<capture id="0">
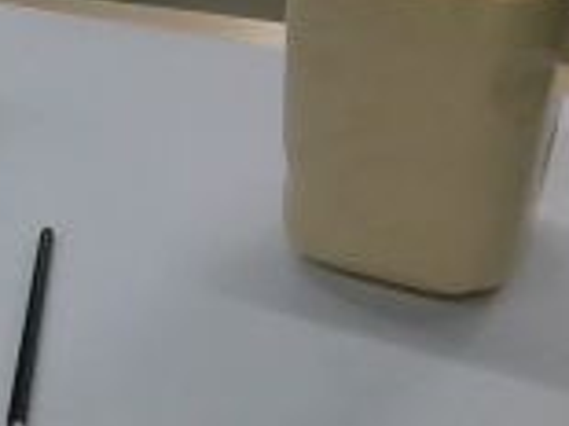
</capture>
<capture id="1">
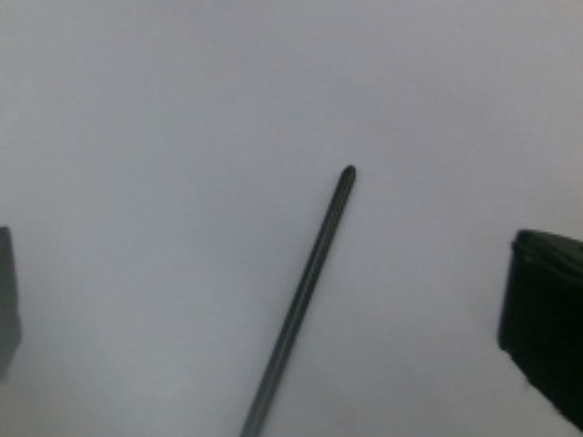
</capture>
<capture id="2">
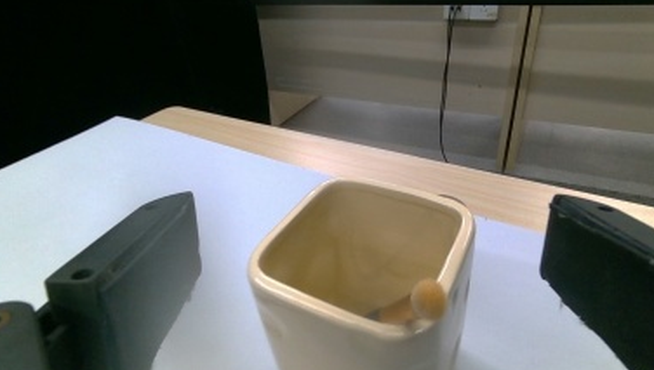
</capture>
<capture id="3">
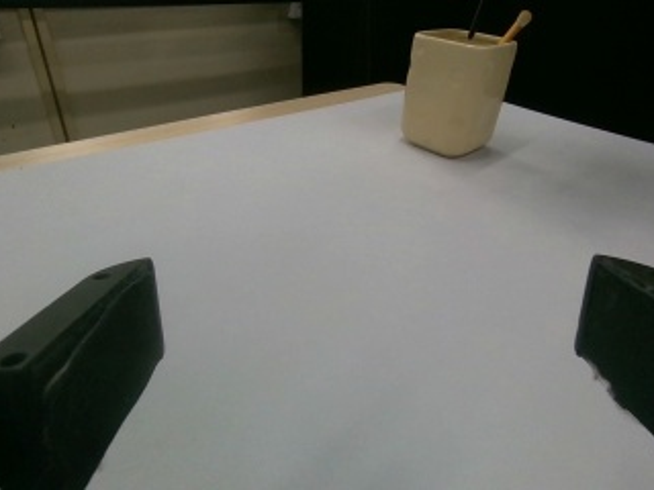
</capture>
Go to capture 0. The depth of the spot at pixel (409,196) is 27.1 centimetres.
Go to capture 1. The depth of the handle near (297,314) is 19.1 centimetres.
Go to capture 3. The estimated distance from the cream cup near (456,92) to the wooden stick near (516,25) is 9.4 centimetres.
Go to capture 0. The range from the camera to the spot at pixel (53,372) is 25.6 centimetres.
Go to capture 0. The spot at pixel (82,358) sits 26.3 centimetres from the camera.
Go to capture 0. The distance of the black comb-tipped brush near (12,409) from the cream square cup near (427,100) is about 15.9 centimetres.
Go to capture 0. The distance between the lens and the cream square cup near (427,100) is 25.3 centimetres.
